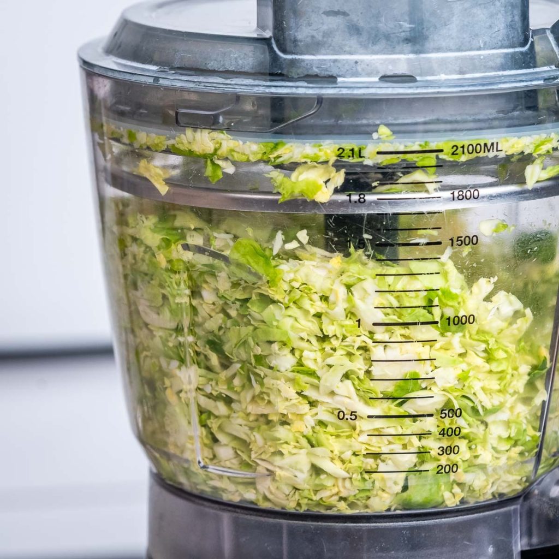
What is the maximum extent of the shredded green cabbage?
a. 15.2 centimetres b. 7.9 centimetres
a.
